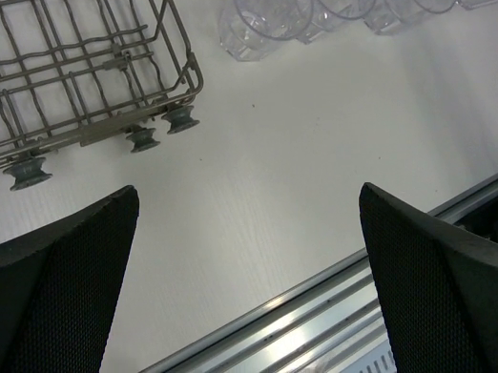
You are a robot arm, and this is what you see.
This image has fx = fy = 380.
The arm's lateral step to align the jaws with the rack at (x=65, y=48) is 176 mm left.
For the fingertips to be even with the rack at (x=65, y=48), the arm must advance 220 mm.
